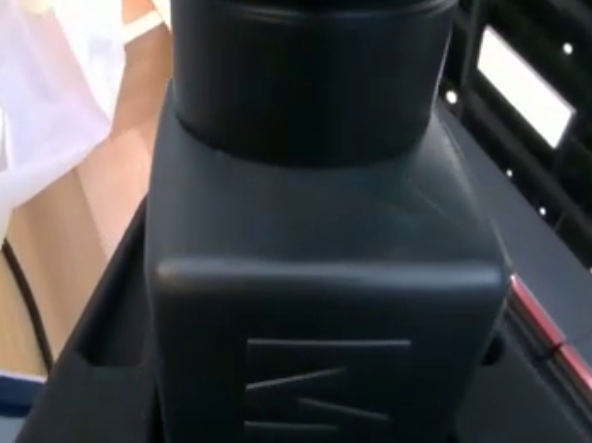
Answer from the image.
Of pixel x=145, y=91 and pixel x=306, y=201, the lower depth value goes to pixel x=306, y=201.
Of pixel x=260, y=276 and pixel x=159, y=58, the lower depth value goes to pixel x=260, y=276.
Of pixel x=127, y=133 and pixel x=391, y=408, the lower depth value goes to pixel x=391, y=408.
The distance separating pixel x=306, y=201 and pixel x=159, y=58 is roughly twenty inches.
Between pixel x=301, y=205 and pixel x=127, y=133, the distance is twenty-two inches.
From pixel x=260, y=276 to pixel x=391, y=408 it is one inch.
